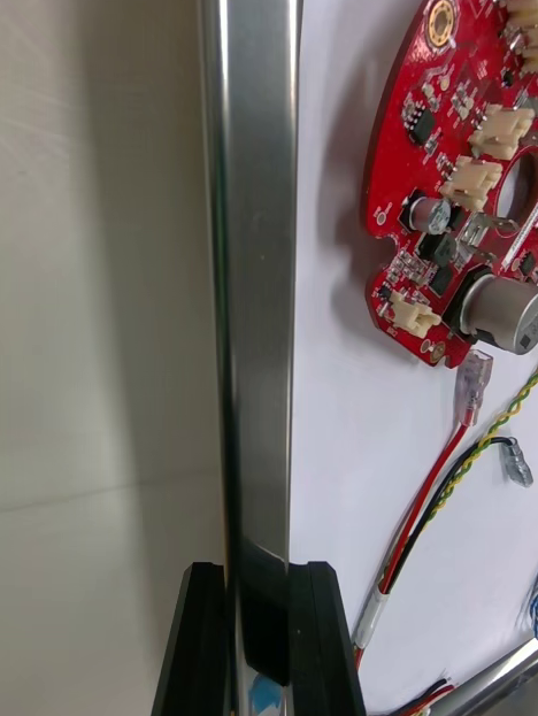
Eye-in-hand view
* **distance camera to the round red circuit board at column 442, row 178:** 12 centimetres.
* **farther one between the spot at pixel column 114, row 449 and the spot at pixel column 15, row 266:** The spot at pixel column 114, row 449.
* **camera-nearest of the spot at pixel column 325, row 514 and the spot at pixel column 378, row 295:** The spot at pixel column 378, row 295.
* **line length the round red circuit board at column 442, row 178 to the spot at pixel column 393, row 39:** 4 centimetres.
* **estimated depth of the spot at pixel column 458, row 171:** 12 centimetres.
* **measured depth of the spot at pixel column 85, row 199:** 10 centimetres.
